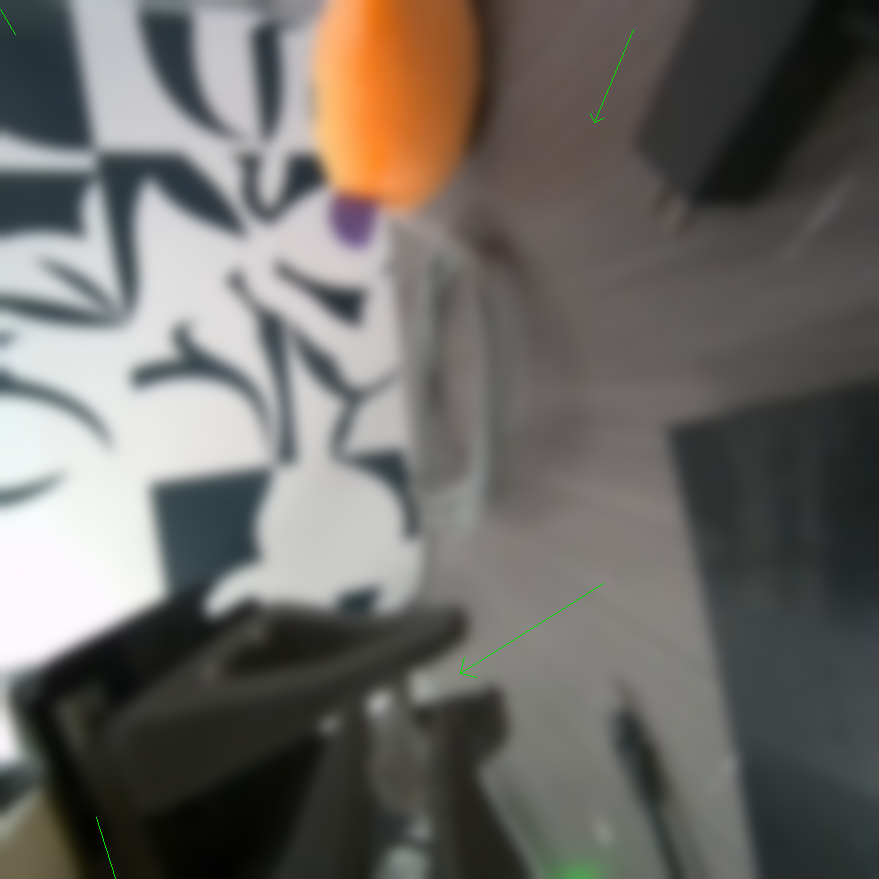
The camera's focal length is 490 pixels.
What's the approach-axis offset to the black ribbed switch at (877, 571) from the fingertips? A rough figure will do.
Estimated 2 centimetres.
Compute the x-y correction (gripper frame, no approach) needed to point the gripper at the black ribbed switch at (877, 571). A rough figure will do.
Needs 10 centimetres right and 2 centimetres up to point at the black ribbed switch at (877, 571).
